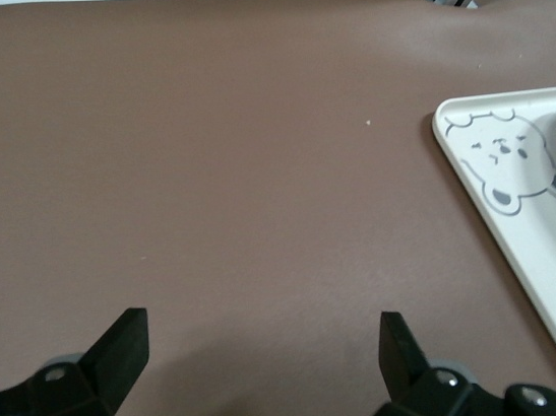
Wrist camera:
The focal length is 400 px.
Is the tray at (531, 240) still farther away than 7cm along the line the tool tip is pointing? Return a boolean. True
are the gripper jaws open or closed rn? The jaws are open, with a wide gap between them.
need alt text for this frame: Wrist camera view of a brown tabletop with two black gripper fingers and a white tray with a cartoon animal at the right.
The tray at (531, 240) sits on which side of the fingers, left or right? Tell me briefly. right
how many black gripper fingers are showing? two
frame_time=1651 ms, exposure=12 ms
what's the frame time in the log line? 1651 ms
